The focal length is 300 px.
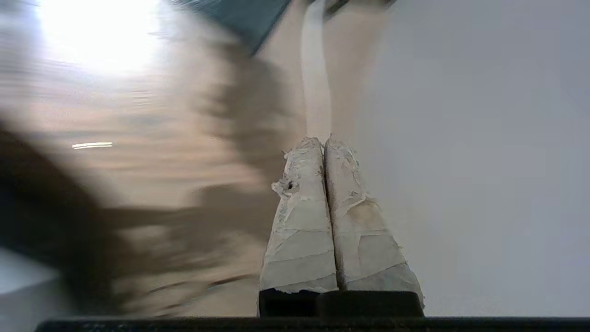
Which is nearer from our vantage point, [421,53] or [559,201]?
[559,201]

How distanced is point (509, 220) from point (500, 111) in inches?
5.30

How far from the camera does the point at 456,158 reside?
1.371 ft

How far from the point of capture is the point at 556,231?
0.311 meters

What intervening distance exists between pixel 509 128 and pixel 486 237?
0.137 m

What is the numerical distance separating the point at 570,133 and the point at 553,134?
0.57 inches

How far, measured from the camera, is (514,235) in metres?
0.343

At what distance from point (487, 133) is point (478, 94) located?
0.057m

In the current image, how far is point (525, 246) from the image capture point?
1.092ft

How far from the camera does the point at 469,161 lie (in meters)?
0.401

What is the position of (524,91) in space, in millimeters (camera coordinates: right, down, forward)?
(271, -91, 352)

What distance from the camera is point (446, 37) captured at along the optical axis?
45.4cm

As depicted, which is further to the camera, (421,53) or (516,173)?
(421,53)

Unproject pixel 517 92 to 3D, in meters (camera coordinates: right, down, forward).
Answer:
(0.267, -0.092, 0.359)

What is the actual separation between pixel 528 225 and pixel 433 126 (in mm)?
186

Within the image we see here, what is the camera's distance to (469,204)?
1.293 feet

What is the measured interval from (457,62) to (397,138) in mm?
147

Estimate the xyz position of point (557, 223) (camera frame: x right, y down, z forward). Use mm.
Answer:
(273, 58, 310)

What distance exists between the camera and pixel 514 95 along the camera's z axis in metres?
0.361

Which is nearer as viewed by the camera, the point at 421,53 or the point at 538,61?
the point at 538,61

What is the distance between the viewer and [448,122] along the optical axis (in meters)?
0.436
